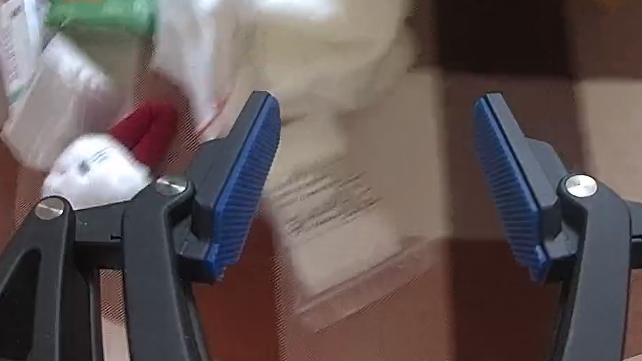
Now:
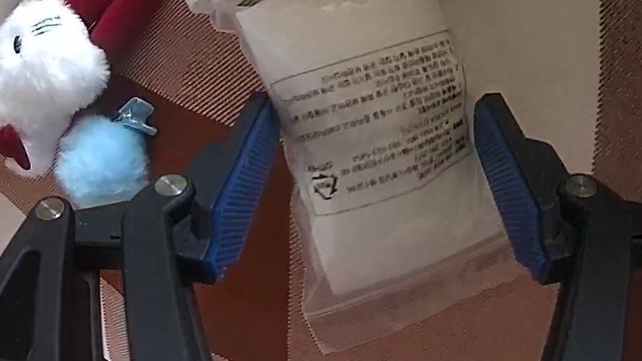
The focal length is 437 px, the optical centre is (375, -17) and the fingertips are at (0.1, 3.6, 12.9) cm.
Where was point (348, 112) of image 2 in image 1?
[306, 192]
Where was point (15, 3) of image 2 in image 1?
[67, 138]
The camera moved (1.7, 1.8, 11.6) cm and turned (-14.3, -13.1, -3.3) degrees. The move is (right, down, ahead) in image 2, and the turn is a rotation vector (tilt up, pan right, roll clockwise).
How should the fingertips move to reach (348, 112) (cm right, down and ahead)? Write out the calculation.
In image 1: (306, 192)
Lens distortion: too large to triangulate
Depth by eye ≈ 11.0 cm
Right of the camera ≈ -0.7 cm
Down from the camera ≈ 3.4 cm
From the fingertips = (right, down, depth) − fingertips = (-0.7, 3.4, 11.0) − (0.1, 3.6, 12.9) = (-0.8, -0.2, -1.9) cm
Is that point where the fingertips would close? yes
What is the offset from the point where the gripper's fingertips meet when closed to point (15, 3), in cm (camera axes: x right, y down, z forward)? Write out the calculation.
In image 1: (67, 138)
Lens distortion: large, but it mostly cancels out here
Corrected for the turn = (67, 138) rotated by (14.3, 13.1, 3.3) degrees = (204, 0)
Parallax in x = 204 − 15 = 189 px
Pixels from centre = 204 − 375 = -171 px
Depth = (focal length × move right − pixels from centre × move ahead) ÷ parallax = (437 × 1.7 − (-171) × 11.6) ÷ 189 = (742.9 − (-1983.6)) ÷ 189 = 2726.5 ÷ 189 = 14.4 cm
Right of the camera ≈ -15.9 cm
Down from the camera ≈ 0.9 cm
From the fingertips = (right, down, depth) − fingertips = (-15.9, 0.9, 14.4) − (0.1, 3.6, 12.9) = (-16.0, -2.7, 1.5) cm
Is that point where the fingertips would close? no
